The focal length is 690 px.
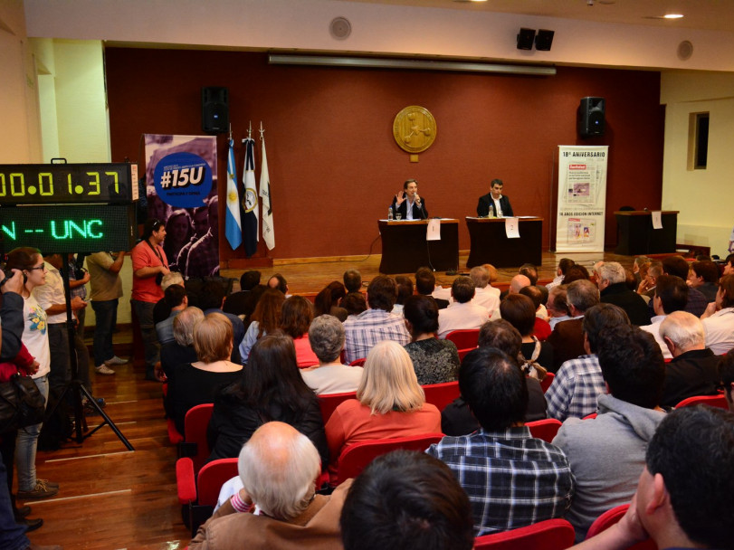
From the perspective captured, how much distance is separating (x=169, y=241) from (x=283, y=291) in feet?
13.0

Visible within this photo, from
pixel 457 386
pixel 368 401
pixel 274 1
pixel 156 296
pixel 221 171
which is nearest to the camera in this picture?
pixel 368 401

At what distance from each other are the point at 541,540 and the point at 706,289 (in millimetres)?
4169

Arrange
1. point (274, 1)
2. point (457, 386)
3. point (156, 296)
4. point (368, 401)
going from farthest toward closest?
point (274, 1)
point (156, 296)
point (457, 386)
point (368, 401)

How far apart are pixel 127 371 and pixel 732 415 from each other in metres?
5.69

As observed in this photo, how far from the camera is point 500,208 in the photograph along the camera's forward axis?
389 inches

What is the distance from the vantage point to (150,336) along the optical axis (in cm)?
590

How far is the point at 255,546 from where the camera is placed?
5.05ft

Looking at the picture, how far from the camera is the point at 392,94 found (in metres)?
10.6

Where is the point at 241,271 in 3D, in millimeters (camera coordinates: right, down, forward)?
(-1797, -46, 9831)

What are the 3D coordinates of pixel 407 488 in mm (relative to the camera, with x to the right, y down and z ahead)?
(63, 332, 1073)

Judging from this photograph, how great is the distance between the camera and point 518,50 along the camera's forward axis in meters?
9.57

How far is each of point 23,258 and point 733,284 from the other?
157 inches

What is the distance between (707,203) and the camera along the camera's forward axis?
40.8 feet

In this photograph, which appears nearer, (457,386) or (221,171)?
(457,386)

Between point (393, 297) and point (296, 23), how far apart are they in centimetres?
546

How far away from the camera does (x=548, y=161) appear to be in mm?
11695

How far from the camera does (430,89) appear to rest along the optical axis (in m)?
10.8

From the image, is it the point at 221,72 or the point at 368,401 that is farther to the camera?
the point at 221,72

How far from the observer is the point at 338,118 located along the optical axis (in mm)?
10372

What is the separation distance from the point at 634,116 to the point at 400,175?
4.62m

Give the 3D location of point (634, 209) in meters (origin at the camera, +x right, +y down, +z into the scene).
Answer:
(4.72, -1.16, 12.18)

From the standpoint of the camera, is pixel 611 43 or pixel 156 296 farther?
pixel 611 43
